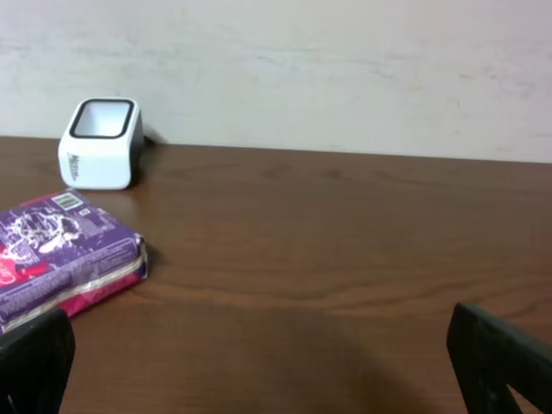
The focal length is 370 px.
- Check whether the distance from the camera to the point at (0,170) exceeds 100 centimeters. (Y/N)
- N
- Check whether the distance from the camera to the point at (352,337) exceeds 10 centimeters. (Y/N)
- Y
- Check whether the distance from the camera to the point at (280,158) exceeds 35 centimeters. (Y/N)
- Y
- Check whether the distance from the camera to the point at (344,301) exceeds 20 centimeters. (Y/N)
- Y
- Check whether the distance from the camera to the point at (81,71) exceeds 26 centimeters. (Y/N)
- Y
- Check whether the distance from the camera to the point at (196,131) exceeds 37 centimeters. (Y/N)
- Y
- dist the point at (551,18) to the point at (344,301)?
- 51.5 centimeters
